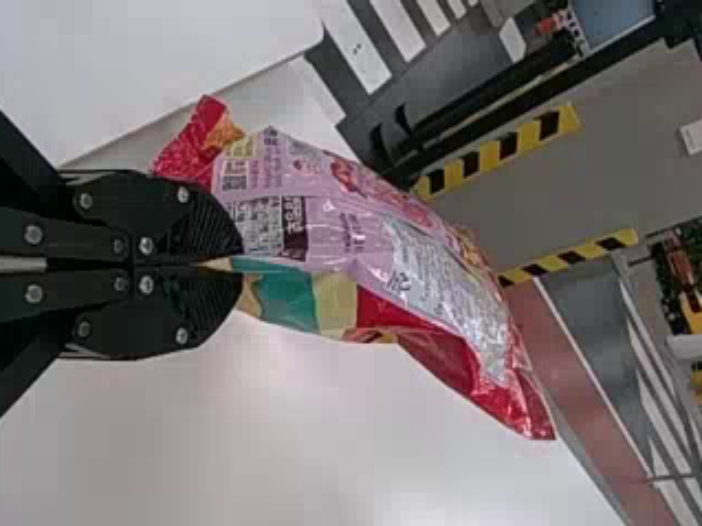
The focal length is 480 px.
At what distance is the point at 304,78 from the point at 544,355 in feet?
7.339

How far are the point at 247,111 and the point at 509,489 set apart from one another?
0.525 metres

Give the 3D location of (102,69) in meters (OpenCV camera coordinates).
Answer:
(-0.144, -0.113, 0.289)

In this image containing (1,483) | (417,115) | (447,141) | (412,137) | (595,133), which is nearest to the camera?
(1,483)

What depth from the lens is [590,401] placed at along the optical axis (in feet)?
11.296

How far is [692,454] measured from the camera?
621.5 centimetres

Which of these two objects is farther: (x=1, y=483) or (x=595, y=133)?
(x=595, y=133)

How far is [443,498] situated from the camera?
0.475m

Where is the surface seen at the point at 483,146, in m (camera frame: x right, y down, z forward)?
(0.598, -0.527, 2.114)

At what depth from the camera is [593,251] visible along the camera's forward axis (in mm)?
2142

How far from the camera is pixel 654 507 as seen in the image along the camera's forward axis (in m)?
3.822

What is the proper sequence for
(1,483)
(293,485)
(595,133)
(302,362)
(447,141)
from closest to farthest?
(1,483) → (293,485) → (302,362) → (447,141) → (595,133)

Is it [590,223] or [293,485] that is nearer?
[293,485]

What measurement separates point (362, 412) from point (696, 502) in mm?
6754

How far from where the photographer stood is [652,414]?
16.439 ft

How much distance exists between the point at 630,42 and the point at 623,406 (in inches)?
158.23

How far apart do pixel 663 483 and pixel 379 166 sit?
439.9 cm

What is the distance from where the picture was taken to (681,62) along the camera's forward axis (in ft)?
5.486

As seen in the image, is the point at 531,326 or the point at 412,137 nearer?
the point at 412,137

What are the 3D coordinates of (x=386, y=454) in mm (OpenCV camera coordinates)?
(33, 177, 440)

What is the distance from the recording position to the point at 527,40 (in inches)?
308.77

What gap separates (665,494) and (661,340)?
3680 millimetres

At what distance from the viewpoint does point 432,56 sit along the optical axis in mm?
3307
